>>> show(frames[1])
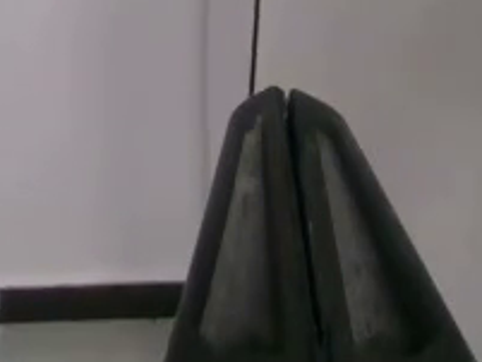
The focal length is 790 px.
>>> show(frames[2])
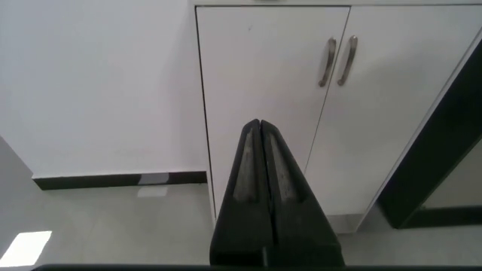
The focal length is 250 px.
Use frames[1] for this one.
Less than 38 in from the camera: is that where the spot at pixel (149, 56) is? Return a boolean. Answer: True
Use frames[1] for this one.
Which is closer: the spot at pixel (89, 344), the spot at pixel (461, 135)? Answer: The spot at pixel (461, 135).
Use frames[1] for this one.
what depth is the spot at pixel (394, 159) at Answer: Approx. 14.5 in.
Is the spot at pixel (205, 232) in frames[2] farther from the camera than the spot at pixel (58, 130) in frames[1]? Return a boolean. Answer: True
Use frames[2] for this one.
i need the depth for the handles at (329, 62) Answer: Approx. 12.8 in.
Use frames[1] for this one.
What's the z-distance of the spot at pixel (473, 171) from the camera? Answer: Approx. 15.0 in.
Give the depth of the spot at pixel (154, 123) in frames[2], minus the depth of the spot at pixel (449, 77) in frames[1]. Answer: 10.1 in.
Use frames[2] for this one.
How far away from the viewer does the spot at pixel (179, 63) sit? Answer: Approx. 19.3 in.
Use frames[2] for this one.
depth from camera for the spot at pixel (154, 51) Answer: Approx. 18.6 in.
